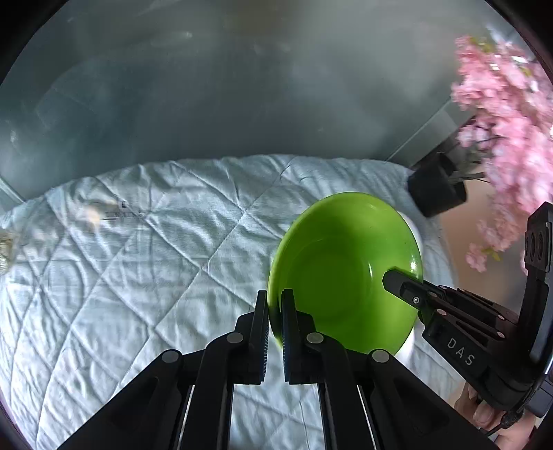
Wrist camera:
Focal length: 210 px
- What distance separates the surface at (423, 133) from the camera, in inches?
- 14.0 in
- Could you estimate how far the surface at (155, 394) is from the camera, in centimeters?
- 4.6 cm
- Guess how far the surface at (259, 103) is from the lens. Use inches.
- 13.2 in
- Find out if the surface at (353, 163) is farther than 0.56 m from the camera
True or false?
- false
